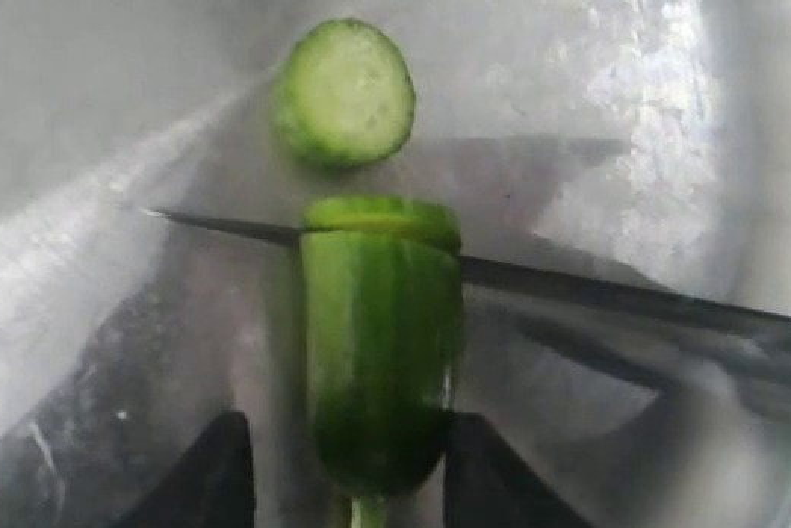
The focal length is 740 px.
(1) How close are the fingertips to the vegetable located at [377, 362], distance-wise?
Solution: Around 2.2 centimetres to the vegetable located at [377, 362].
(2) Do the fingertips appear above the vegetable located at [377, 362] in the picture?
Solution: No.
